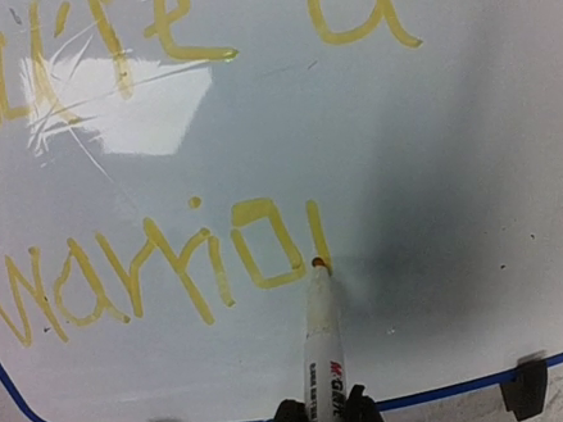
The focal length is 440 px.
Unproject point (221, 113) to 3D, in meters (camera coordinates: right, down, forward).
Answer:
(-0.017, -0.026, 0.118)

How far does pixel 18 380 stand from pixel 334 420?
0.510 ft

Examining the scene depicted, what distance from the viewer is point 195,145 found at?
0.400 feet

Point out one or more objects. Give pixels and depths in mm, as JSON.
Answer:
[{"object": "white marker", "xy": [323, 363], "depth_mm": 101}]

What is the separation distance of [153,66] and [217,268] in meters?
0.065

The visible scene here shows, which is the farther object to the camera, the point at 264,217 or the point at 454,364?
the point at 454,364

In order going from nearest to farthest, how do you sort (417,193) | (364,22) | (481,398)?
(364,22) → (417,193) → (481,398)

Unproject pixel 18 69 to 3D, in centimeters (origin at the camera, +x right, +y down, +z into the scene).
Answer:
(-8.0, -4.1, 11.3)

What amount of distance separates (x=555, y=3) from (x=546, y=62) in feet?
0.061

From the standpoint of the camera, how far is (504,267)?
5.43 inches

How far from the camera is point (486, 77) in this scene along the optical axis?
0.368 feet

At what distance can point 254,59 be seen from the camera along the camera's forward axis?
4.39 inches

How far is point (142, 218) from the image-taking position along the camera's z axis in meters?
0.132

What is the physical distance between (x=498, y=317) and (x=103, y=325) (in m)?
0.145

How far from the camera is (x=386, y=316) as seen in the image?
0.146 m

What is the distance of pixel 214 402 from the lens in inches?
6.59

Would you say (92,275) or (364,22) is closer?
(364,22)

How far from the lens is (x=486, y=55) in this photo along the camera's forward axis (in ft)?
0.359
